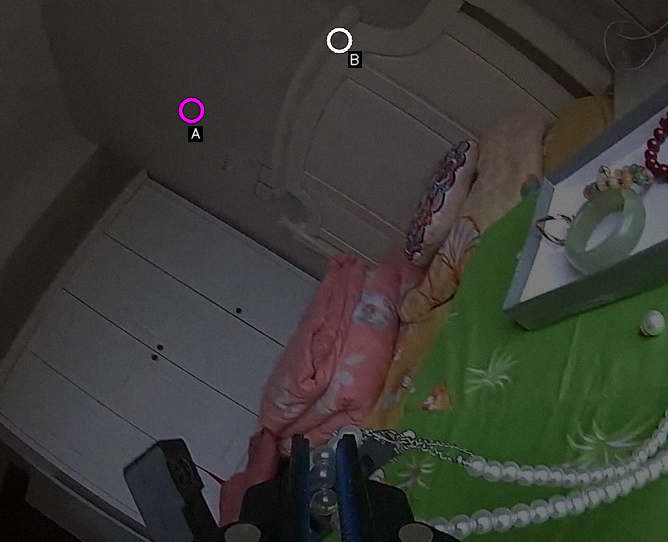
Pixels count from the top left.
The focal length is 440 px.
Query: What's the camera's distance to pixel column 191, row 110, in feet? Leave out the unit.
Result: 6.0
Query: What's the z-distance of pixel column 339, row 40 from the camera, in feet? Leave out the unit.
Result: 3.8
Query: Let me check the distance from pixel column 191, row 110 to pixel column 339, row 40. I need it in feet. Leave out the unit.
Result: 3.0
